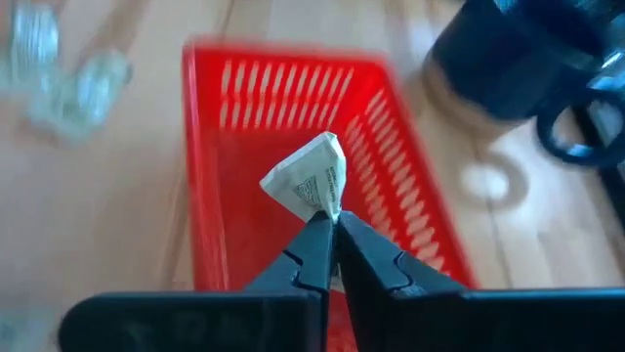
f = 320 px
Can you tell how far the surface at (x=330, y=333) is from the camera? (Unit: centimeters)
14.9 centimeters
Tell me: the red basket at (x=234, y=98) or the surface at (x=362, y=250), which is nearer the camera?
the surface at (x=362, y=250)
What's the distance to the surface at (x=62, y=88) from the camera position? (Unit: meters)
0.176 meters
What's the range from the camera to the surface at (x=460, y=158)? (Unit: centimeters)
24.8 centimeters
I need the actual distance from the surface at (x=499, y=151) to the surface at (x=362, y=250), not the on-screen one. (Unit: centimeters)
24.1 centimeters
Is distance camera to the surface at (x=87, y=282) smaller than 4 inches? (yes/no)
no
